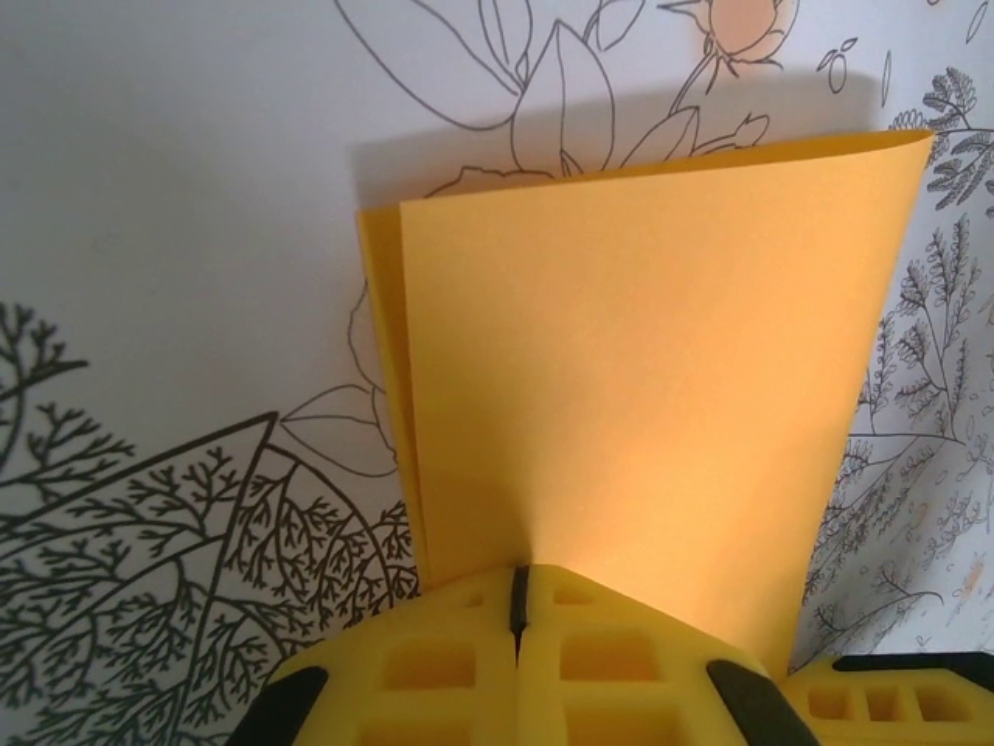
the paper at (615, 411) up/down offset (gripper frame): up 0.029 m
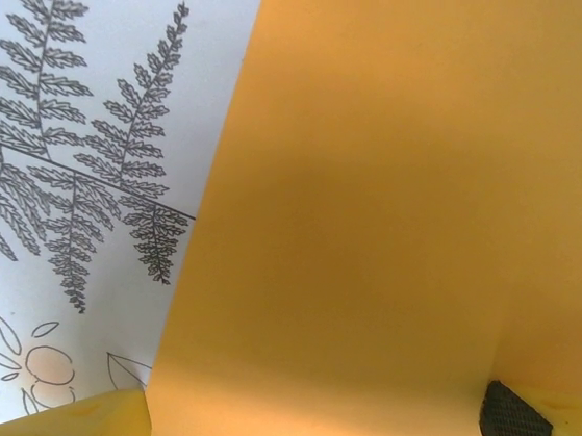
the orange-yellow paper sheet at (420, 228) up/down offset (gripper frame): up 0.042 m
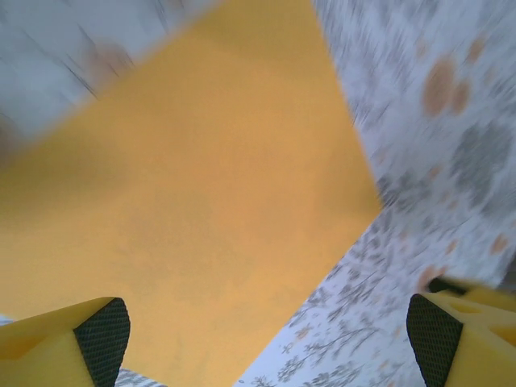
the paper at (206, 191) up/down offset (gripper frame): up 0.005 m
